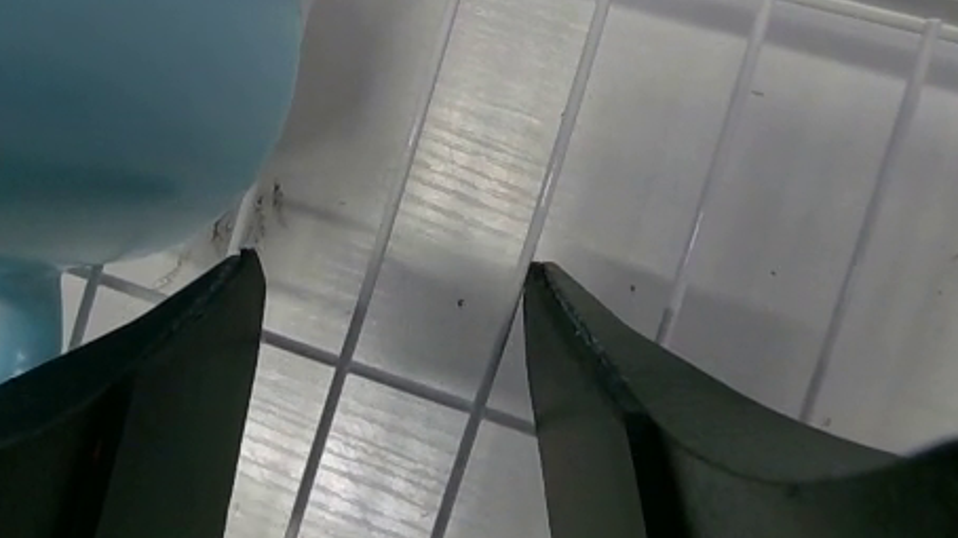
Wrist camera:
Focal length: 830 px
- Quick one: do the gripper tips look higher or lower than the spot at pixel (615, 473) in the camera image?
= higher
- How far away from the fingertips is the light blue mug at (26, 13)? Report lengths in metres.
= 0.075
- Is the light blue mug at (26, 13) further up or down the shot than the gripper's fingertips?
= up
